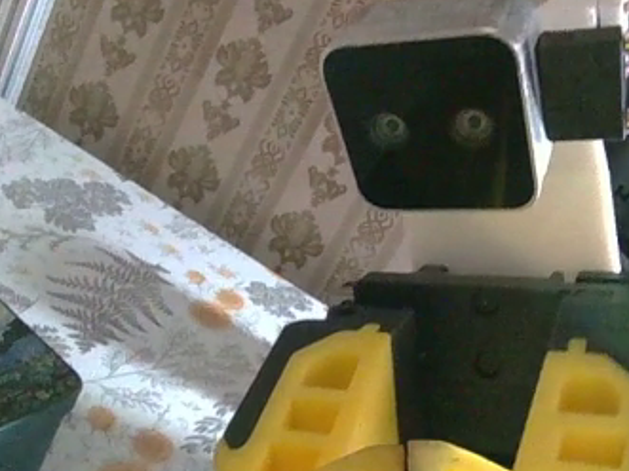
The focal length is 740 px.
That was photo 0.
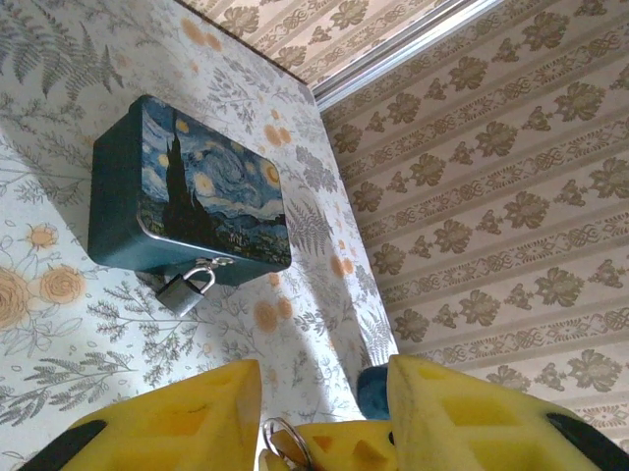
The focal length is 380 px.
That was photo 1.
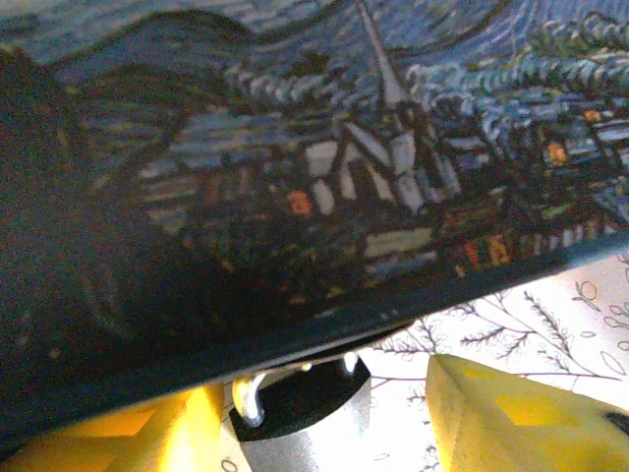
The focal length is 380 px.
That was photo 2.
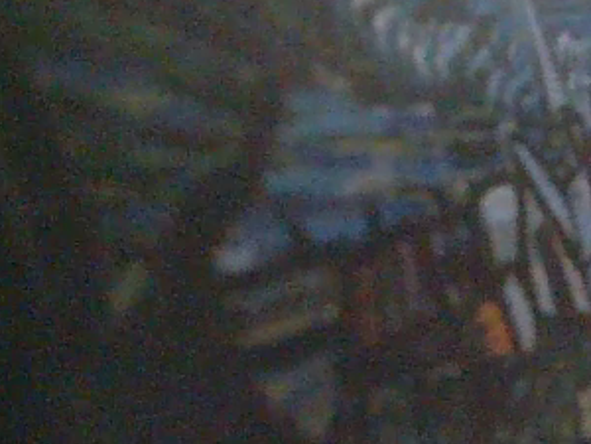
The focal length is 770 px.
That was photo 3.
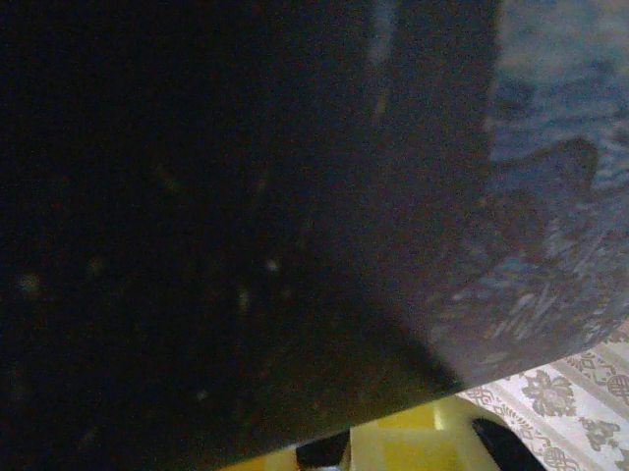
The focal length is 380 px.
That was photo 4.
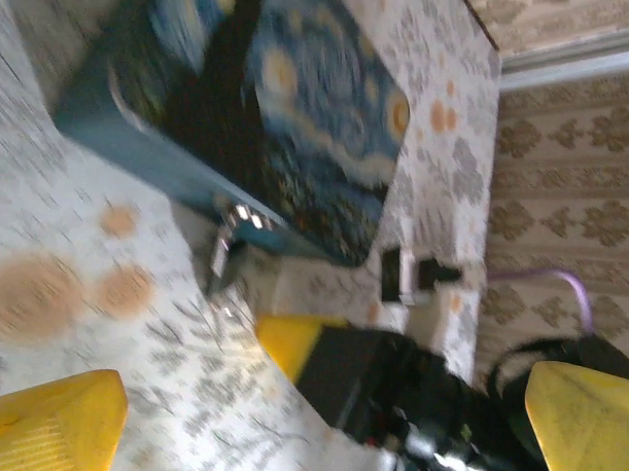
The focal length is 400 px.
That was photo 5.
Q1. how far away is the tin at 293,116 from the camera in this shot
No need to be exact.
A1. The camera is 20 cm from the tin at 293,116.

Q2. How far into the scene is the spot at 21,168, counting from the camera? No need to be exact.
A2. Somewhere near 18 cm.

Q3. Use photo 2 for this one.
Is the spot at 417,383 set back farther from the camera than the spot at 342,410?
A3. Yes.

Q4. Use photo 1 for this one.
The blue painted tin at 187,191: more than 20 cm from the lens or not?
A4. Yes.

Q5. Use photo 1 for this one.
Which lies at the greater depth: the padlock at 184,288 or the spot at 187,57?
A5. I think the spot at 187,57.

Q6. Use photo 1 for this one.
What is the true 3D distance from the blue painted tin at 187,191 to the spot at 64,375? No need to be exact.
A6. roughly 16 cm

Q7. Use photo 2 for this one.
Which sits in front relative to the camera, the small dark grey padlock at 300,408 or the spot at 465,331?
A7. The small dark grey padlock at 300,408.

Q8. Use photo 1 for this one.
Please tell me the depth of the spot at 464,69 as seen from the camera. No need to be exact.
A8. 73 cm, roughly.

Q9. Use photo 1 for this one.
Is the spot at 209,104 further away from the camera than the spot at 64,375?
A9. Yes.

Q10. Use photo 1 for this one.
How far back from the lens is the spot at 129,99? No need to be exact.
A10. The camera is 39 cm from the spot at 129,99.

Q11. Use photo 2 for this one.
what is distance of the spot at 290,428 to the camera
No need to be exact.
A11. It's roughly 9 cm from the lens.

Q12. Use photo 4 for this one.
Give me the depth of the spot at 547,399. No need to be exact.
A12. I'd say 56 cm.

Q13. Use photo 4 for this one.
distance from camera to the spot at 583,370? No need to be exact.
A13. Depth: 54 cm.

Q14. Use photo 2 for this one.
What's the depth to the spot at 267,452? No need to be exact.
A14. I'd estimate 9 cm.

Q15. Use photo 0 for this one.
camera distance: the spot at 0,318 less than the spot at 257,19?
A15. Yes.

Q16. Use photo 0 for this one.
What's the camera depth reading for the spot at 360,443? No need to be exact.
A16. I'd estimate 14 cm.

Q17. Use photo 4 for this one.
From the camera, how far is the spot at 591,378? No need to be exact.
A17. Estimated at 54 cm.

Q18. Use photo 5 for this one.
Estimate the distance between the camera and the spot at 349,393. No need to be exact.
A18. That's 21 cm.

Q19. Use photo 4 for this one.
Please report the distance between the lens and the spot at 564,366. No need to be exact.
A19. Estimated at 55 cm.

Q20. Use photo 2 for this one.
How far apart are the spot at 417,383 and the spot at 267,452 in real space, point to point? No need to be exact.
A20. 5 cm

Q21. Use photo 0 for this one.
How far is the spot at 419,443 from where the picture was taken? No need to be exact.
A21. I'd say 9 cm.

